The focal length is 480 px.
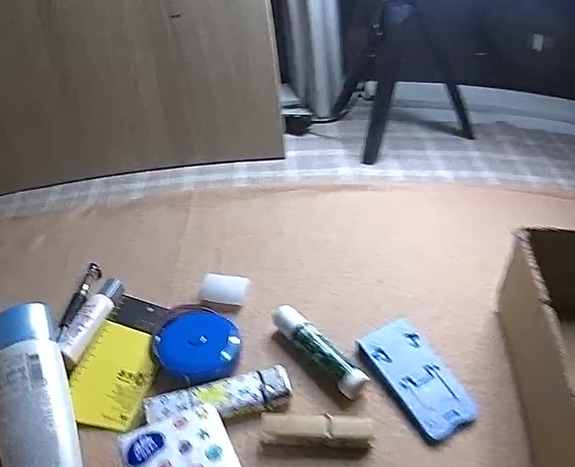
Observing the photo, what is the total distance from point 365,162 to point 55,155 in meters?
0.313

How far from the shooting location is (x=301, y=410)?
0.818ft

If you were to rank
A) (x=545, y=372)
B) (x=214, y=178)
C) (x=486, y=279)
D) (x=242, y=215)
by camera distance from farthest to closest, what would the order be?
(x=214, y=178) > (x=242, y=215) > (x=486, y=279) > (x=545, y=372)

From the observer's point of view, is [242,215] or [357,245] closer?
[357,245]

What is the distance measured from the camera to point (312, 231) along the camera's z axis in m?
0.375

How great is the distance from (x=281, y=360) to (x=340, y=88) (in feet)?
1.215

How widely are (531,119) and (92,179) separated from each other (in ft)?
1.743

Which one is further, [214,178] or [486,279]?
[214,178]

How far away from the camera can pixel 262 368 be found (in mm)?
273

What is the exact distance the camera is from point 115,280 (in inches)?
12.66

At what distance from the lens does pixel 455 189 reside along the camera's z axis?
42.0cm

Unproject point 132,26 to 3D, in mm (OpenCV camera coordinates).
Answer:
(-131, -202, 409)

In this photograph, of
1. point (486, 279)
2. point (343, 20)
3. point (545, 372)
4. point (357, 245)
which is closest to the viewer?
point (545, 372)

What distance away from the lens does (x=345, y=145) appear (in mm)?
493

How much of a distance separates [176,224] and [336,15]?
0.302 m

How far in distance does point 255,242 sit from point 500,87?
0.426m

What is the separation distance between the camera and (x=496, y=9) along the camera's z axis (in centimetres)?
51.9

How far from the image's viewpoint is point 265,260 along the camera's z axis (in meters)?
0.350

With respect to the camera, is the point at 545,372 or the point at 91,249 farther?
the point at 91,249

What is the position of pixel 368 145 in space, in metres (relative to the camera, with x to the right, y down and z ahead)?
(0.079, -0.087, 0.460)

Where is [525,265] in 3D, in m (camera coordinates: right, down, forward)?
(0.137, 0.011, 0.253)

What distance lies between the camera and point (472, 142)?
504 millimetres

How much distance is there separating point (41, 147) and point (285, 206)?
0.871 feet
